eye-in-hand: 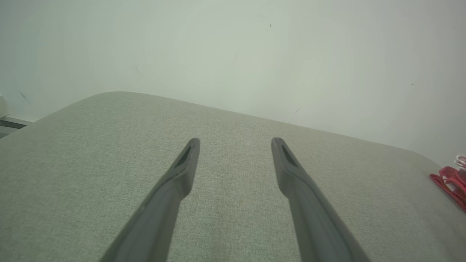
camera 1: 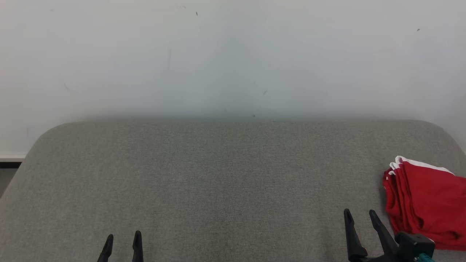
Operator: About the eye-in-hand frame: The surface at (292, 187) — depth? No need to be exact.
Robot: The depth is 3 in.
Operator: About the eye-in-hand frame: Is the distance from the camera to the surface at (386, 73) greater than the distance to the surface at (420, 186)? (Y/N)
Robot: Y.
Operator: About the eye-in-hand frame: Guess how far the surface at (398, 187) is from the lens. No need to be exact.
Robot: Looks like 13 in.
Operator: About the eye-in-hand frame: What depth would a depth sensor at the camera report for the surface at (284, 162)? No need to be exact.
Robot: Somewhere near 3 in.
